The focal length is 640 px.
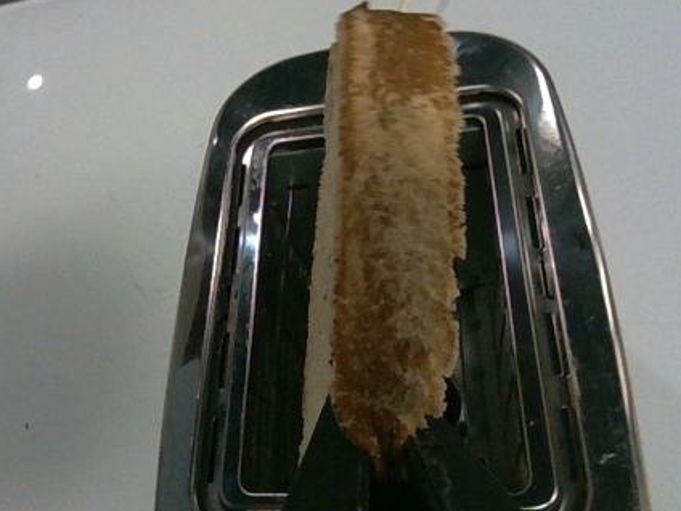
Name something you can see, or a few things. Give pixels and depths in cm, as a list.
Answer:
- bread [387,259]: 8.9 cm

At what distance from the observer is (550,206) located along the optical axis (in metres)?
0.23

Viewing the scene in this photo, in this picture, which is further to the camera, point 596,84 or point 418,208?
point 596,84

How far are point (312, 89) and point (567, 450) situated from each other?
0.579ft

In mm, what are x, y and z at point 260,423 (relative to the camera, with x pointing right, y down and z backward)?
(-28, 58, -220)

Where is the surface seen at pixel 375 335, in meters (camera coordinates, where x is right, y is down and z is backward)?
(0.004, 0.010, -0.085)

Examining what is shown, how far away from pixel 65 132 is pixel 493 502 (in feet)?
1.94

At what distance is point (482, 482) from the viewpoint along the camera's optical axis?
0.07 meters

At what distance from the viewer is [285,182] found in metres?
0.29

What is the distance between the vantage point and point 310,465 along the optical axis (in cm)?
7.7

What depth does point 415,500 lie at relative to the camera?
0.254 ft

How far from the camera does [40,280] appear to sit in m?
0.50

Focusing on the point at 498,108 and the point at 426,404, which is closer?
the point at 426,404

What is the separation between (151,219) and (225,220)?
272 millimetres

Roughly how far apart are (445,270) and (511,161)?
170 mm

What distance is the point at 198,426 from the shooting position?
0.709ft

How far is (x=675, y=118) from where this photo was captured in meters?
0.46
